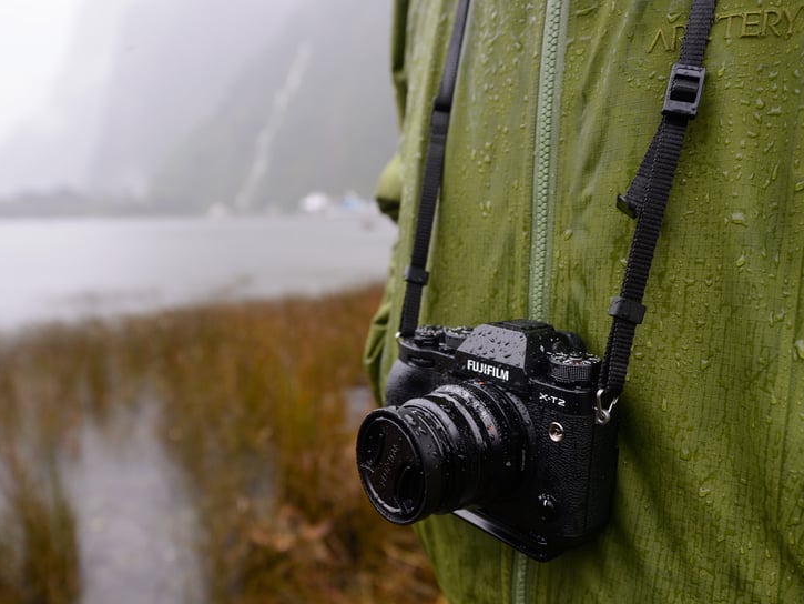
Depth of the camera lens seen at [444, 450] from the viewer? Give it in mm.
Roughly 330 mm.

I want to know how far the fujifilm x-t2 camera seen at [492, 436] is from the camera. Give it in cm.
Roughly 34.2 cm.

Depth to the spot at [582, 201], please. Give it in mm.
Looks like 334 mm.

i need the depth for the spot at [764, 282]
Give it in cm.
Maybe 28.6 cm.

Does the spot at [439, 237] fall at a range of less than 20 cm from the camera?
No.

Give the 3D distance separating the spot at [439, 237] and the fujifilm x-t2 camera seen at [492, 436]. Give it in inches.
Straight line: 5.2 in.

